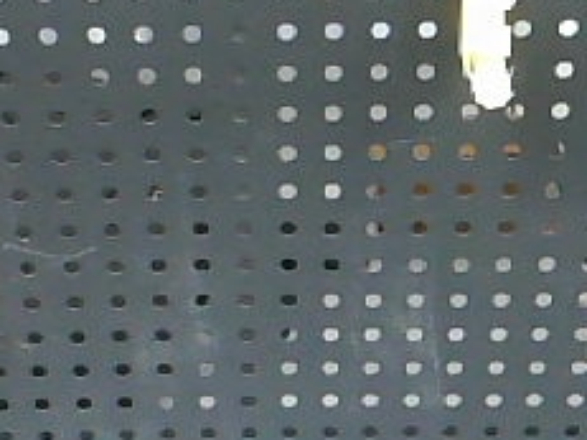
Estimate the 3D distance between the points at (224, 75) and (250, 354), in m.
0.12
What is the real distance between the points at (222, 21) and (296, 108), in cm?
4.1
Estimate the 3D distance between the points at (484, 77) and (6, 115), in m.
0.16
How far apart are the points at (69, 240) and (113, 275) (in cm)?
2.2
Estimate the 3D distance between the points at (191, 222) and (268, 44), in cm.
7.6
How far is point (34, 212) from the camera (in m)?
0.45
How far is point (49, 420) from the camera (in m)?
0.49
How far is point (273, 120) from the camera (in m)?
0.43
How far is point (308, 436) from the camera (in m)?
0.49
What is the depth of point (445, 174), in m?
0.44
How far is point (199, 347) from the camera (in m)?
0.47
